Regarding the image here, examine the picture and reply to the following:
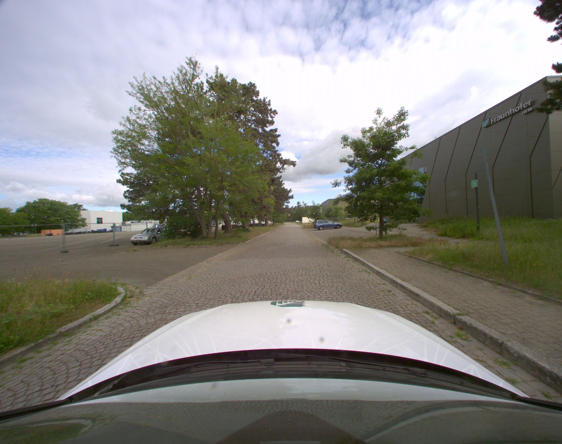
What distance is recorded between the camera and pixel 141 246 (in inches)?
676

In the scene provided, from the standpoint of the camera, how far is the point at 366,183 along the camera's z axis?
1185 cm

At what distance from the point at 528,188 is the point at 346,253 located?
16564mm

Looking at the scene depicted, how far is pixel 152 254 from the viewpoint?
12.1 m

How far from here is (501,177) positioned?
17.3 meters

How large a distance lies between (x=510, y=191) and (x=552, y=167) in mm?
2881

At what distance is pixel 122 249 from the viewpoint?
1594cm

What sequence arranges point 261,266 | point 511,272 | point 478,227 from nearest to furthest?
point 511,272
point 261,266
point 478,227

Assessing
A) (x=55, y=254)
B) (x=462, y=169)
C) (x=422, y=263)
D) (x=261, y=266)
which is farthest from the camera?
(x=462, y=169)

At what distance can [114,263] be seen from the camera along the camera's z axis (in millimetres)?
9385

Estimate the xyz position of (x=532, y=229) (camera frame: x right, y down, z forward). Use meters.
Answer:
(11.80, 0.43, 10.03)

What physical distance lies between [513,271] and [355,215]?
7.80m

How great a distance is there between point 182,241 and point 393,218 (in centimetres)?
1429

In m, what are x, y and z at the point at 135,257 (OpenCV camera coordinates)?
(-7.89, 1.91, 11.10)

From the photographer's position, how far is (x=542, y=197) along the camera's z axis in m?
14.5

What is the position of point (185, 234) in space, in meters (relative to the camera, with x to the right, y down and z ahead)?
(-8.62, 1.16, 18.32)

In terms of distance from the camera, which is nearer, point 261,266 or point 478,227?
point 261,266

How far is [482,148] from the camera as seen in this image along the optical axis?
4.78m

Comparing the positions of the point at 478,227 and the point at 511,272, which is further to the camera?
the point at 478,227

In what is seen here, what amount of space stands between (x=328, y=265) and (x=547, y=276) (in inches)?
183

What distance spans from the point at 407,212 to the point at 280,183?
42312mm

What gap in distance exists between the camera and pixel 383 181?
37.5 ft

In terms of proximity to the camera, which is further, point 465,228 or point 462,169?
point 462,169
